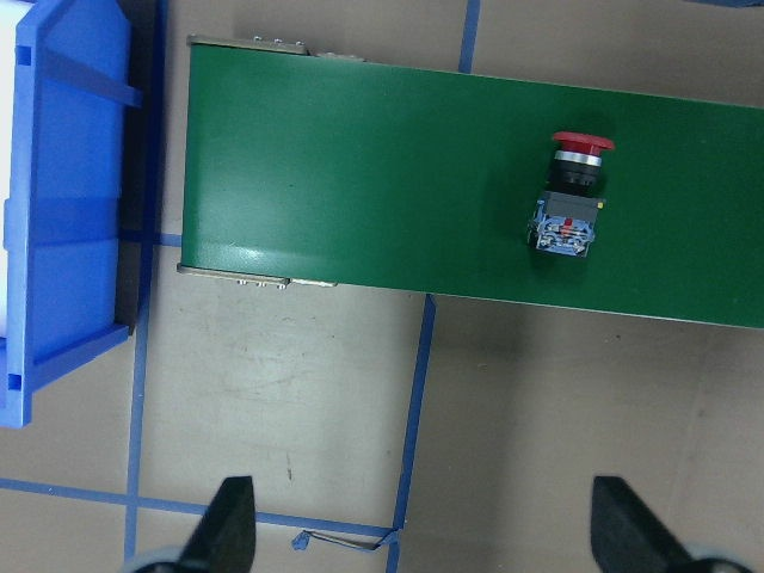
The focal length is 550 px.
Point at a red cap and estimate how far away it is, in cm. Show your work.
Pixel: (574, 142)
Endpoints: (552, 138), (614, 148)
Apparent size = √((614 − 552)² + (148 − 138)²) = 63 px
True size ≈ 4.0 cm
Depth = focal length × true size / apparent size = 550 × 4.0 / 63 = 34.9 cm
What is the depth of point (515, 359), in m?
0.47
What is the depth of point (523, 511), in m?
0.49
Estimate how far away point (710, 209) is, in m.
0.38
